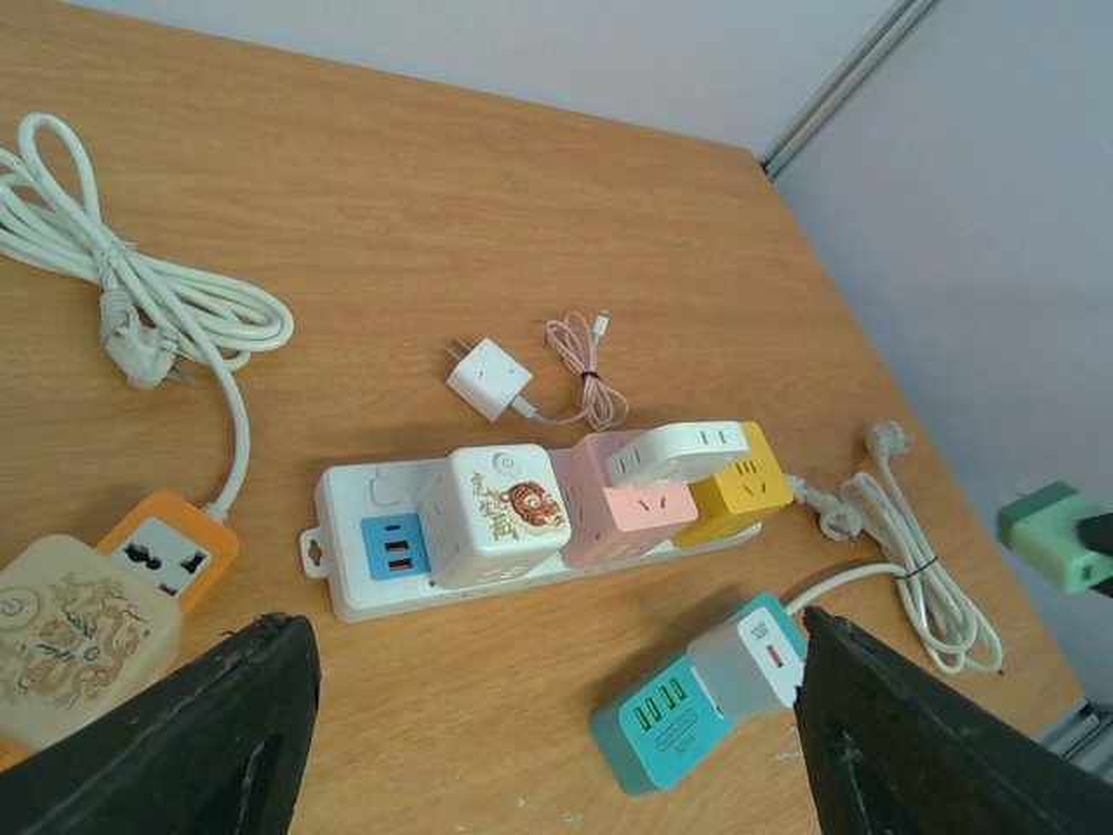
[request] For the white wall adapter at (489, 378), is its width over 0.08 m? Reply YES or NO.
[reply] NO.
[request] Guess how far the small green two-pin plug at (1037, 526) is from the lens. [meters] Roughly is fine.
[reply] Around 0.33 m.
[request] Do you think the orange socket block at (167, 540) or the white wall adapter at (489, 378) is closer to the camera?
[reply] The orange socket block.
